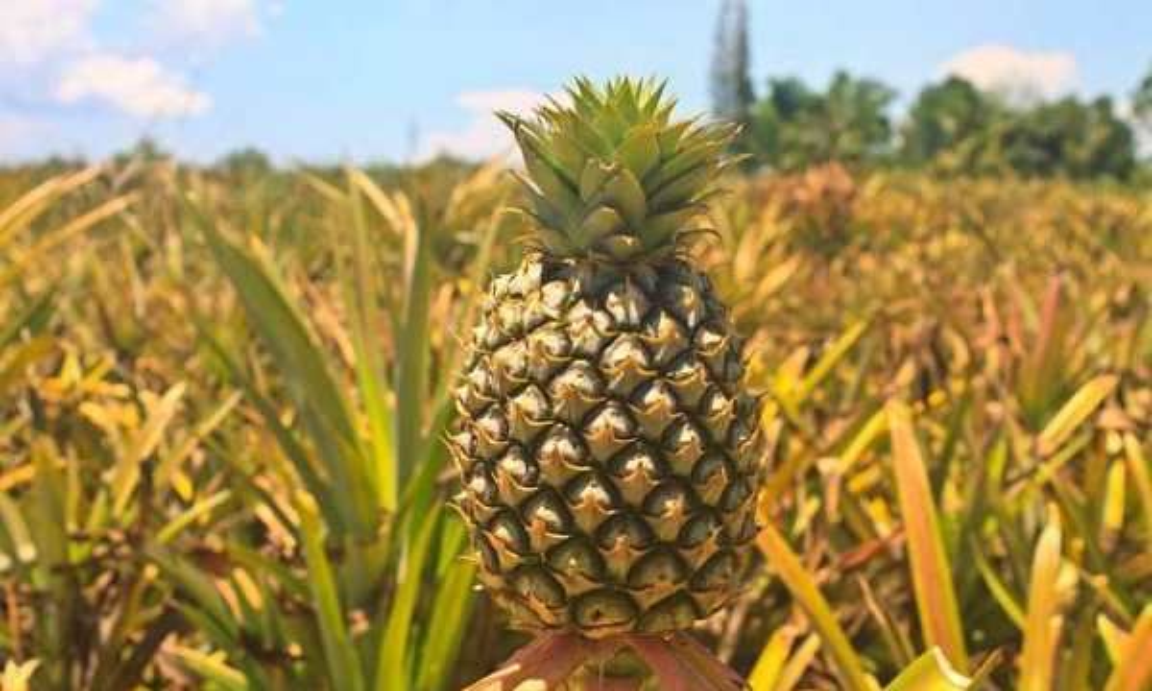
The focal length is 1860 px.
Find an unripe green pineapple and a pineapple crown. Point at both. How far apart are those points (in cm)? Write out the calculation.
Unripe green pineapple: at (607, 382), depth ≈ 82.2 cm
Pineapple crown: at (617, 171), depth ≈ 83.8 cm
Offset in the image plane ≈ 9.5 cm
Depth offset = 83.8 − 82.2 = 1.6 cm
Total distance = √(offset in the image plane² + depth offset²) = √(9.5² + 1.6²) = 9.6 cm
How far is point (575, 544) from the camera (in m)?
0.818
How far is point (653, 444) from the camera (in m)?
0.816
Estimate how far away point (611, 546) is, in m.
0.813
